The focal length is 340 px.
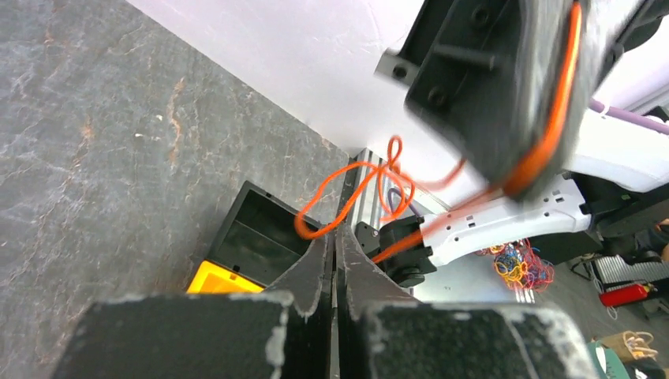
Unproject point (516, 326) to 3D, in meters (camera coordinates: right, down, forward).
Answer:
(0.017, 0.013, 0.032)

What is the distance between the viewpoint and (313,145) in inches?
26.38

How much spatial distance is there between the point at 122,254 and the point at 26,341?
106mm

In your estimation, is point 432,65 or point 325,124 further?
point 325,124

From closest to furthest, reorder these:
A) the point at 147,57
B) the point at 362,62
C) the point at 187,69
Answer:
the point at 147,57
the point at 187,69
the point at 362,62

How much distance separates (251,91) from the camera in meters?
0.641

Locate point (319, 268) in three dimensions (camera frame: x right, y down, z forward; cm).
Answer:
(-0.6, 2.2, 9.7)

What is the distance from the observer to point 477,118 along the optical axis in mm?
96

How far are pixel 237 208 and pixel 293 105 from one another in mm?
337

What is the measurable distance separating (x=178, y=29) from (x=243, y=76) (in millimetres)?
136

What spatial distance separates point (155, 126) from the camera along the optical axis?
0.482 m

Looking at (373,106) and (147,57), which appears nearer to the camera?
(147,57)

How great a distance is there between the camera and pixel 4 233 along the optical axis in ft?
1.070

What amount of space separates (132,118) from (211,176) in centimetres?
13.0

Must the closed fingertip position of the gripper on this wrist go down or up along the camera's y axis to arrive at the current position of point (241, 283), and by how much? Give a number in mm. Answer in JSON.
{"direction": "down", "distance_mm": 80}

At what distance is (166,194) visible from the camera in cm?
44.3

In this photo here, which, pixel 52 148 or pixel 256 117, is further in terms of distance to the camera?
pixel 256 117

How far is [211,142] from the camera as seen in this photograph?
0.526m

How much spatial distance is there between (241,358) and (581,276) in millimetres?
4082

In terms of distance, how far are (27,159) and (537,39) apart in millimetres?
485

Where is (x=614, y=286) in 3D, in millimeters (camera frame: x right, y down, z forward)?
(2679, 942, 3282)

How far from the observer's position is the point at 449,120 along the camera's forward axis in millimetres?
113

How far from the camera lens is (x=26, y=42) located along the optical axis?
1.418ft

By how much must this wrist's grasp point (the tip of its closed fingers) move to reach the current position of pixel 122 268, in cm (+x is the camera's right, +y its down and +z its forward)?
(-23.6, 6.7, 22.1)

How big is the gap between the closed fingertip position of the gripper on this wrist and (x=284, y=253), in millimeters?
370

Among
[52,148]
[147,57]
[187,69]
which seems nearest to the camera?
[52,148]

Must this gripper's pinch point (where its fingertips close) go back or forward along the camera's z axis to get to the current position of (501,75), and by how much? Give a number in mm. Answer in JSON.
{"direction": "back", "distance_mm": 60}
